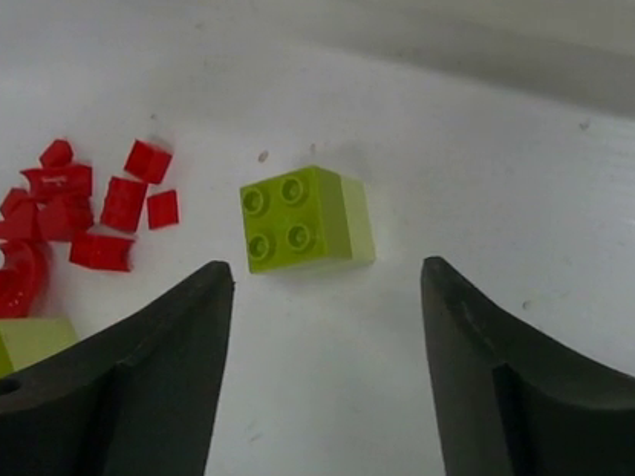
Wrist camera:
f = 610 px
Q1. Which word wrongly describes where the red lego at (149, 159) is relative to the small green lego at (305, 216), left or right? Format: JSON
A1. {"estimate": "right"}

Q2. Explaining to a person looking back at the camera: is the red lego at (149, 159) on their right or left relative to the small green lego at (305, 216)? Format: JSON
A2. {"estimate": "right"}

